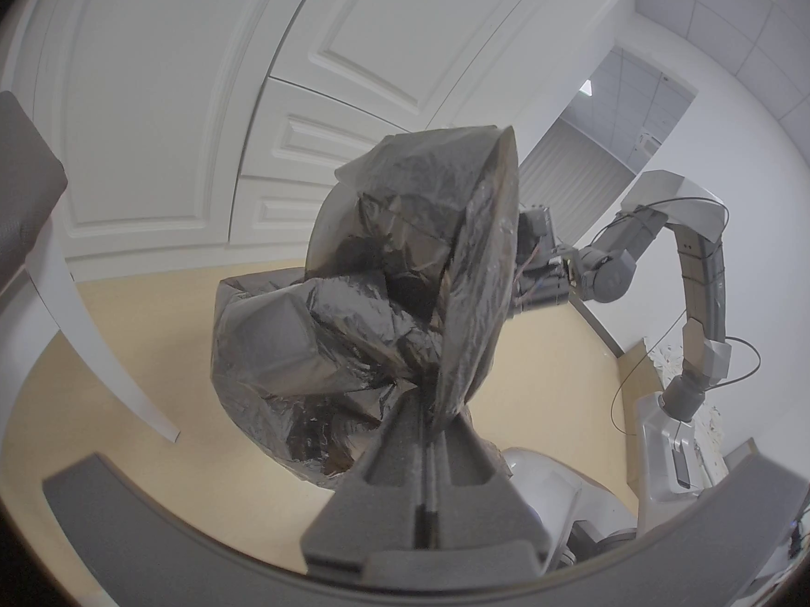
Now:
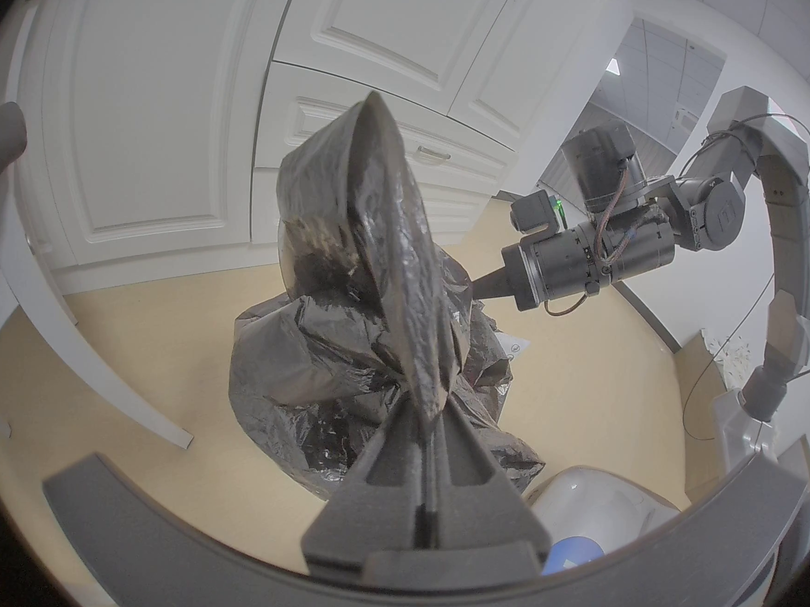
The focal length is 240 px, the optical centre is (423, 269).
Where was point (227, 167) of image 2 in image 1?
[215, 172]
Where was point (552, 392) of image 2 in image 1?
[499, 389]
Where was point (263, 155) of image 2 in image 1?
[250, 164]
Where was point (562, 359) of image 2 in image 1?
[510, 360]
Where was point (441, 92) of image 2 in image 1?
[419, 116]
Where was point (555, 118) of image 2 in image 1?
[523, 133]
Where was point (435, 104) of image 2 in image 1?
[412, 126]
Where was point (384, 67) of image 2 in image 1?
[370, 91]
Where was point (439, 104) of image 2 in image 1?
[415, 126]
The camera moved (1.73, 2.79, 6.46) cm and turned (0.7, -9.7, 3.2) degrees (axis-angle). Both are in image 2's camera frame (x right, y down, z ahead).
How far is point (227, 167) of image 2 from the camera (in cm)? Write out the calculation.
In image 1: (215, 172)
Lens distortion: too large to triangulate
Estimated depth ≈ 32.7 cm
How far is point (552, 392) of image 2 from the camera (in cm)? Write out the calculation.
In image 1: (499, 389)
Lens distortion: too large to triangulate
Estimated depth ≈ 60.6 cm
